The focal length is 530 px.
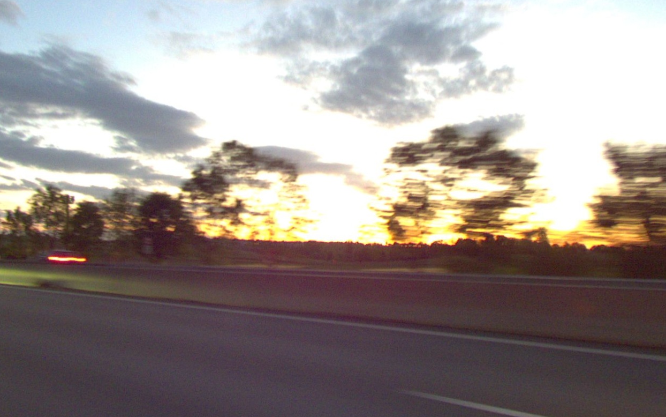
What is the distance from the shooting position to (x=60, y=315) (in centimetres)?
1079

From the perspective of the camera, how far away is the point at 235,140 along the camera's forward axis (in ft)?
147

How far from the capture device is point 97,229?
57583 mm

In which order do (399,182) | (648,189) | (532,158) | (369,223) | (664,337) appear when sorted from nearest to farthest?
(664,337), (648,189), (532,158), (399,182), (369,223)

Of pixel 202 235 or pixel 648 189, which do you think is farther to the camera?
pixel 202 235

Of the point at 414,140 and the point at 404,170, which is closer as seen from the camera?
the point at 414,140

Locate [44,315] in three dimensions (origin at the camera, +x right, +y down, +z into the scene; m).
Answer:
(-6.26, 2.26, 10.97)

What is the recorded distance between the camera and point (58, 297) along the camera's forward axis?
1536 cm

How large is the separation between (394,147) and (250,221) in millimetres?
13144

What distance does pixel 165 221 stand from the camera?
50698 mm

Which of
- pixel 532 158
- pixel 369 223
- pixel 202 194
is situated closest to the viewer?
pixel 532 158

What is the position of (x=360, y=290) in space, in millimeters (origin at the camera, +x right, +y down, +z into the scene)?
(544, 1621, 10923)

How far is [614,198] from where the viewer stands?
1110 inches

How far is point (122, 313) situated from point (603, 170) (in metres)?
26.2

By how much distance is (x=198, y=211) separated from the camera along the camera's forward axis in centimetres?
4727

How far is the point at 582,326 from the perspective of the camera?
846 cm

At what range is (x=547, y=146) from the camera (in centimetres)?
3156

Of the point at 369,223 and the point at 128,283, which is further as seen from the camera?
the point at 369,223

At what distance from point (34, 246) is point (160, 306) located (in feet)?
212

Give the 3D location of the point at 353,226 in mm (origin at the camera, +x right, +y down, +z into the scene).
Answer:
(1446, 1297, 39360)

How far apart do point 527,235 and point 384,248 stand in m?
9.64

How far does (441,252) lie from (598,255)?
8.80 meters

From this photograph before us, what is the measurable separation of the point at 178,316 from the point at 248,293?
6.92 ft
